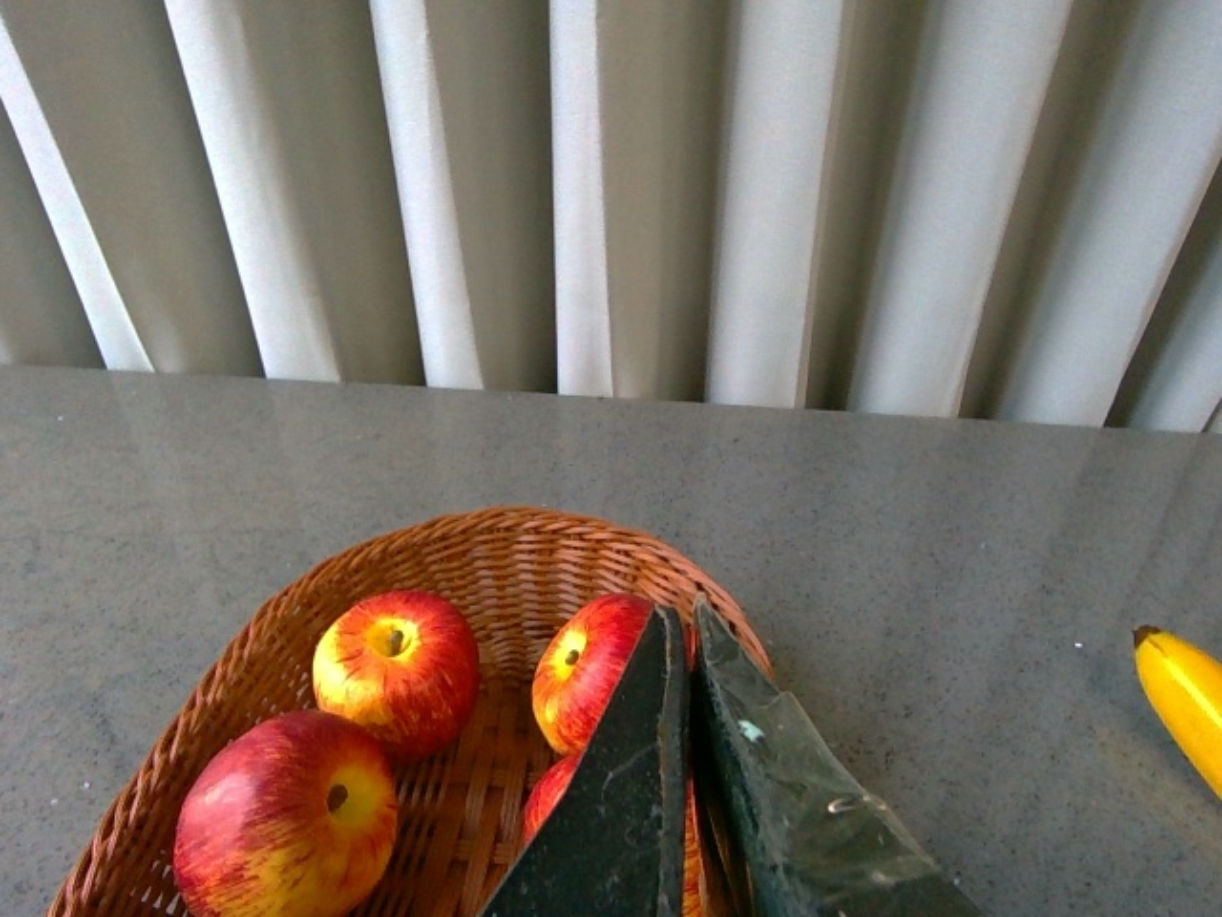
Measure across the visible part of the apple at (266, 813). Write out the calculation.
Physical size ~ 7.2 cm
Endpoints: (180, 813), (398, 813)
Size in pixels = 398 - 180 = 218 px
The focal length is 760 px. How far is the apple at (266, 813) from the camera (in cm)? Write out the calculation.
Depth = focal length * physical size / size in pixels = 760 * 7.2 / 218 = 25.1 cm
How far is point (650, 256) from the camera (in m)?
0.60
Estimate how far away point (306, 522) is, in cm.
51.8
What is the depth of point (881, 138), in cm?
56.2
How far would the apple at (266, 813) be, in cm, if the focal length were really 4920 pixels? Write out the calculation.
Depth = focal length * physical size / size in pixels = 4920 * 7.2 / 218 = 162.5 cm
